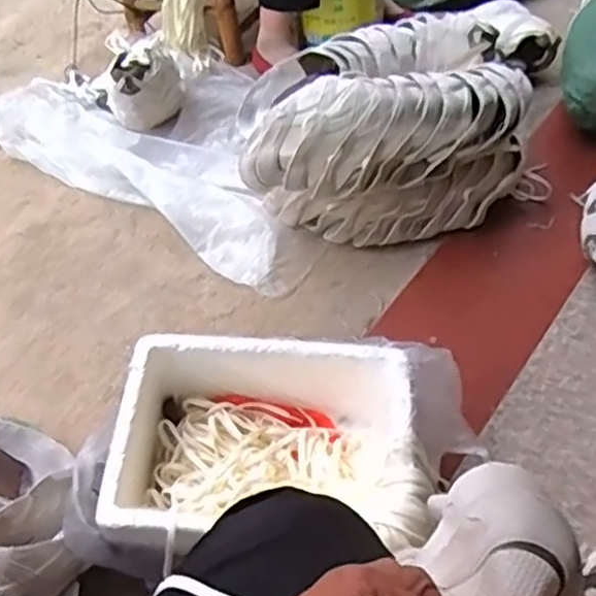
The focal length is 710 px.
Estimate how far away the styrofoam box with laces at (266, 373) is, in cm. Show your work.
Opposite edges: (104, 464), (437, 480)
Real size ≈ 40.9 cm
Size in pixels = √((437 - 104)² + (480 - 464)²) = 333 px
Depth = focal length · real size / size in pixels = 710 · 40.9 / 333 = 87.2 cm
